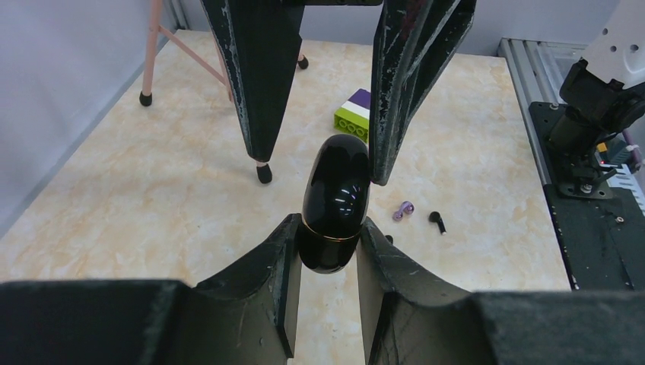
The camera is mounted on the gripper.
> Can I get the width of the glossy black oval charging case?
0.022 m.
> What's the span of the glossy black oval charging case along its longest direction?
0.054 m.
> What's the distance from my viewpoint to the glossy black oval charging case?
0.110 m.
